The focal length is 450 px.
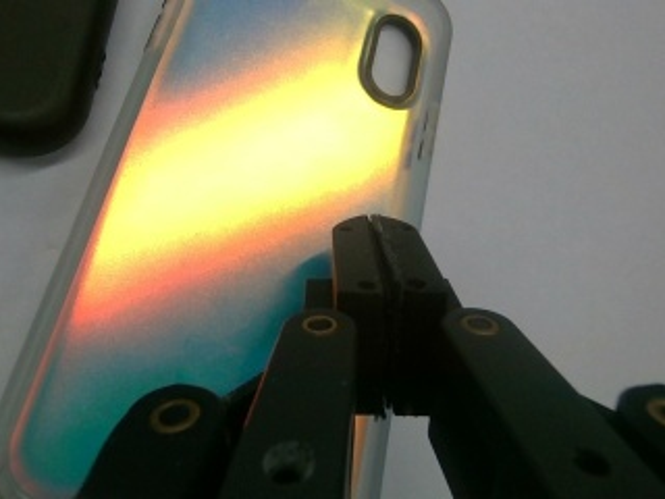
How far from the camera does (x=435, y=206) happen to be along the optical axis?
0.430ft

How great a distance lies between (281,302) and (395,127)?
61 mm

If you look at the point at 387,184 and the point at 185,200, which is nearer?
the point at 185,200

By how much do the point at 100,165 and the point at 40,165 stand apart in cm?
1.1

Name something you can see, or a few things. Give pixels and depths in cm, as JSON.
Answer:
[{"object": "iridescent phone case", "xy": [227, 198], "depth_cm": 10.6}]

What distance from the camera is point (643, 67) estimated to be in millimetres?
191

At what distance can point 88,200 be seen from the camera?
93mm

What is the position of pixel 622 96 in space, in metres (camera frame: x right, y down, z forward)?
(0.115, -0.061, 0.180)

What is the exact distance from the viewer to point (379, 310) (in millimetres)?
77

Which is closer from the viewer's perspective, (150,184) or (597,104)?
(150,184)

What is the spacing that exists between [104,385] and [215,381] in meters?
0.022

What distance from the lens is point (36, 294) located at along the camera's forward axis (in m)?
0.086

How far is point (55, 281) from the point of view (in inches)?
3.46

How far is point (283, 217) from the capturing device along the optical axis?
11.0 centimetres

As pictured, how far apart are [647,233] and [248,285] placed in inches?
5.98

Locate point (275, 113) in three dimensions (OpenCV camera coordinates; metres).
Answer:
(-0.015, -0.035, 0.115)

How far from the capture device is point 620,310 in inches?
6.07

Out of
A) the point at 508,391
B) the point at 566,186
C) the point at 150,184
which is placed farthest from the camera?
the point at 566,186
